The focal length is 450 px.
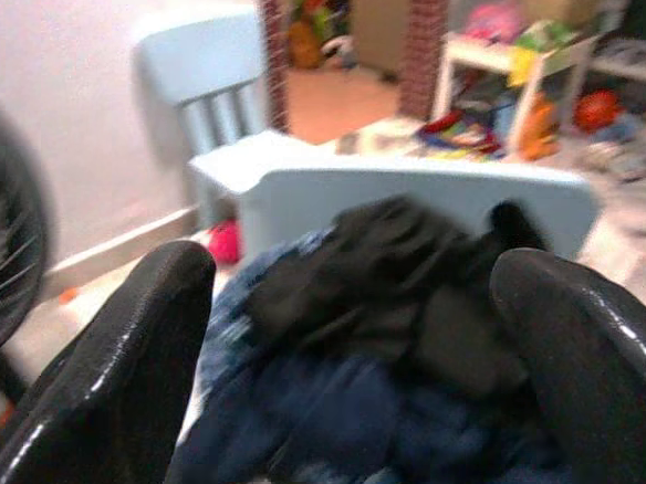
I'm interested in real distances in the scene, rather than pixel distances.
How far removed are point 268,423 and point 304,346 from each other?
2.07 inches

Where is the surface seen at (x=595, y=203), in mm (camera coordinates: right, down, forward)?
(285, -40, 467)

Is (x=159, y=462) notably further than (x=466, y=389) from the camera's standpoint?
No

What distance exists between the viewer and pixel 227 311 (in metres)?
0.375

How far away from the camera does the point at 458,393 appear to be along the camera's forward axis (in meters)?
0.280

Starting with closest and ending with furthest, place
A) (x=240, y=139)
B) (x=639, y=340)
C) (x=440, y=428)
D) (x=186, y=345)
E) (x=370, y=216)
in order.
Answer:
(x=639, y=340) < (x=186, y=345) < (x=440, y=428) < (x=370, y=216) < (x=240, y=139)

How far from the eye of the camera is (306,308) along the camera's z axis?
301mm

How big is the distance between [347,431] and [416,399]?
5.1 centimetres

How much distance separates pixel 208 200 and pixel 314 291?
1.090 m

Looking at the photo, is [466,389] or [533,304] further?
[466,389]

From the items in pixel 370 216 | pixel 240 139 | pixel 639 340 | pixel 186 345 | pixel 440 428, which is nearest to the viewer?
pixel 639 340

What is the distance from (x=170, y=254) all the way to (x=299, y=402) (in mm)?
215

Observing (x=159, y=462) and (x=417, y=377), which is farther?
(x=417, y=377)

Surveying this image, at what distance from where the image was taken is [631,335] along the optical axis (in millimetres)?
64

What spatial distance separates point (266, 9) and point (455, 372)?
1301 mm

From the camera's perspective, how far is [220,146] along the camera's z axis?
1.350 m

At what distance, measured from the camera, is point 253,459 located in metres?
0.276

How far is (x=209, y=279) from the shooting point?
3.83 inches

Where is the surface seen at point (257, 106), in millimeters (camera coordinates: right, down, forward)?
(-201, -416, 1381)

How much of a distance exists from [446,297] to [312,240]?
6.58 inches

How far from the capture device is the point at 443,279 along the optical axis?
0.323 metres

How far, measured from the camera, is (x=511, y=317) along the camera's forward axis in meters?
0.096

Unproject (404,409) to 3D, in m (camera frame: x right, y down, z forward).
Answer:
(0.049, 0.100, 0.271)
